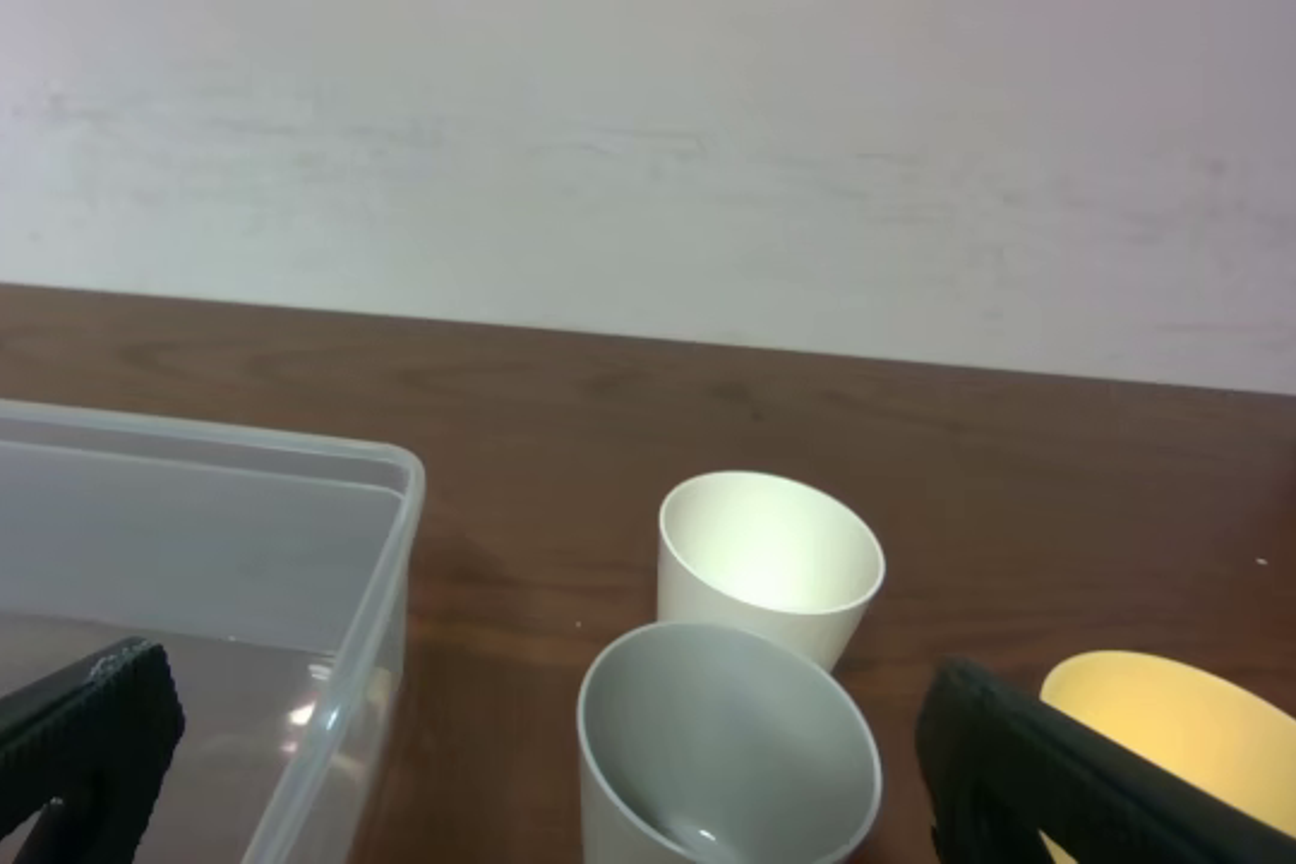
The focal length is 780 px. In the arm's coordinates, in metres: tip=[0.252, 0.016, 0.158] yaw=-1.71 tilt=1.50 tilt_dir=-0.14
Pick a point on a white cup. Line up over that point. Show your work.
White cup: pixel (771, 565)
Spot straight below the gripper: below the picture
Error right in the picture ≈ 0.092 m
Error up in the picture ≈ 0.175 m
Picture right, in the arm's axes = (cos(yaw), sin(yaw)) = (cos(-1.71), sin(-1.71)) = (-0.139, -0.990)
Picture up, in the arm's axes = (-sin(yaw), cos(yaw)) = (0.990, -0.139)
Move = error right * picture right + error up * picture up = 0.092 * (-0.139, -0.990) + 0.175 * (0.990, -0.139) = (0.160, -0.115) m
Goal = tip + move = (0.252, 0.016) + (0.160, -0.115) = (0.412, -0.099) m
Distance to move = sqrt(0.160^2 + (-0.115)^2) = 0.197 m
Already lined up (within 0.02 m)? 0.197 >= 0.02, so no
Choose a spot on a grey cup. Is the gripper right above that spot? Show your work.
Grey cup: pixel (733, 745)
Spot straight below the gripper: below the picture
Error right in the picture ≈ 0.062 m
Error up in the picture ≈ 0.099 m
Picture right, in the arm's axes = (cos(yaw), sin(yaw)) = (cos(-1.71), sin(-1.71)) = (-0.139, -0.990)
Picture up, in the arm's axes = (-sin(yaw), cos(yaw)) = (0.990, -0.139)
Move = error right * picture right + error up * picture up = 0.062 * (-0.139, -0.990) + 0.099 * (0.990, -0.139) = (0.089, -0.075) m
Goal = tip + move = (0.252, 0.016) + (0.089, -0.075) = (0.341, -0.059) m
Distance to move = sqrt(0.089^2 + (-0.075)^2) = 0.116 m
Lined up (within 0.02 m)? 0.116 >= 0.02, so no
